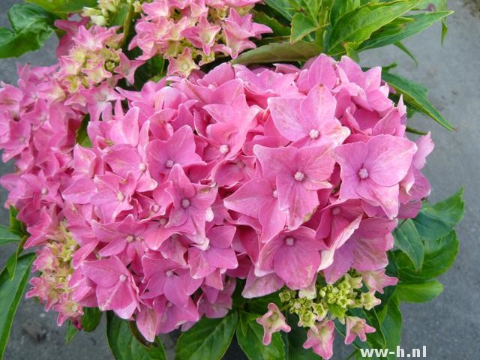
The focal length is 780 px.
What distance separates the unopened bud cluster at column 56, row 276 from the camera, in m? 0.512
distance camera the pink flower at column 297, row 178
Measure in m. 0.412
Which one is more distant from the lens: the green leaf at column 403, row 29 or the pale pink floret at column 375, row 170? green leaf
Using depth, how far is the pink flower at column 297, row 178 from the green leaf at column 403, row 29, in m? 0.175
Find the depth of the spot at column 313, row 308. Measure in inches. 18.2
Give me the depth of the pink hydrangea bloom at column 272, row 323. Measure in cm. 46.8
